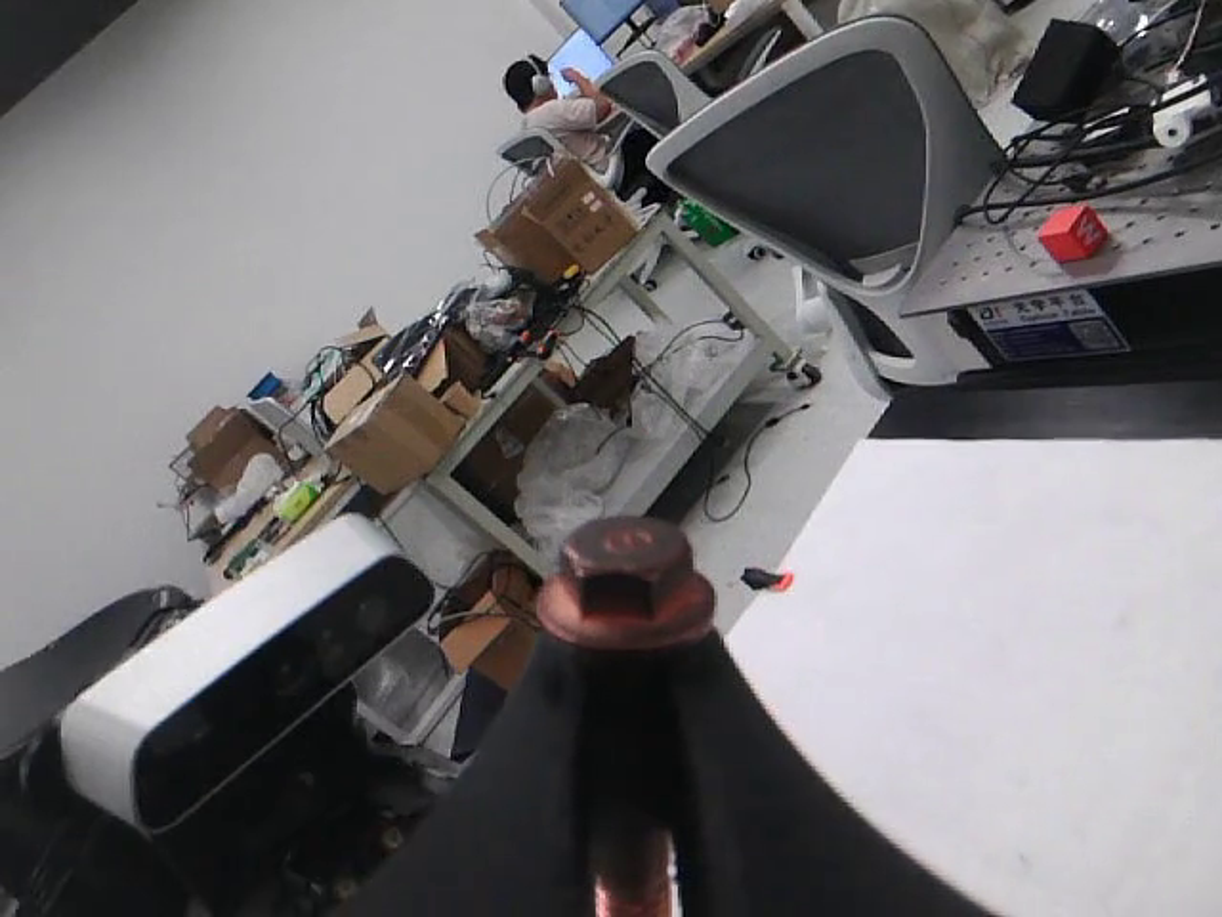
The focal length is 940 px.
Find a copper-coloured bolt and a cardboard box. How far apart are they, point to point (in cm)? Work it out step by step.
Copper-coloured bolt: pixel (625, 591), depth ≈ 10.0 cm
Cardboard box: pixel (392, 440), depth ≈ 224.2 cm
Offset in the image plane ≈ 53.5 cm
Depth offset = 224.2 - 10.0 = 214.2 cm
Distance = √(offset in the image plane² + depth offset²) = √(53.5² + 214.2²) = 220.8 cm
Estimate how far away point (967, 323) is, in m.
0.821
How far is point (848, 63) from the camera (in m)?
1.084
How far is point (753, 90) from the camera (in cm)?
114.9
